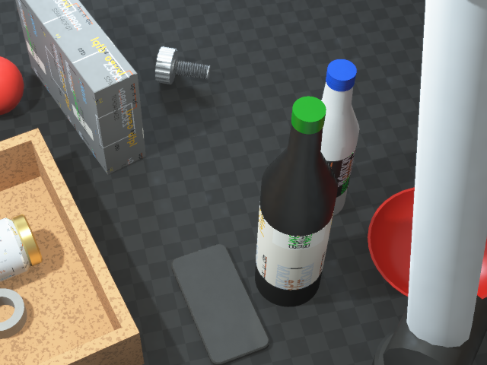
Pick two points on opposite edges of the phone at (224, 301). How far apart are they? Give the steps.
Physical size ≈ 6.9 cm
Opposite edges: (192, 315), (247, 292)
Apparent size = √((247 - 192)² + (315 - 292)²) = 60 px
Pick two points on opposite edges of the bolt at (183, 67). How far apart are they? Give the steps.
Physical size ≈ 7.1 cm
Opposite edges: (156, 63), (209, 72)
Apparent size = √((209 - 156)² + (72 - 63)²) = 54 px
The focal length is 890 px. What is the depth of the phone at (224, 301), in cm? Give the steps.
Distance from the camera = focal length × physical size / apparent size = 890 × 6.9 / 60 = 102.3 cm
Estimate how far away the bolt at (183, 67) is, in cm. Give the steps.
Distance from the camera = focal length × physical size / apparent size = 890 × 7.1 / 54 = 117.0 cm
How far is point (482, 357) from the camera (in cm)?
98.5
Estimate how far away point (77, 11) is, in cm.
106.7
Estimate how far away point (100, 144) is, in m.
1.077
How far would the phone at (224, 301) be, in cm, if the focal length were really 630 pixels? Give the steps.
Distance from the camera = focal length × physical size / apparent size = 630 × 6.9 / 60 = 72.5 cm
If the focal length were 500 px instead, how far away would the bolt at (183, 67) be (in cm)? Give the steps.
Distance from the camera = focal length × physical size / apparent size = 500 × 7.1 / 54 = 65.7 cm
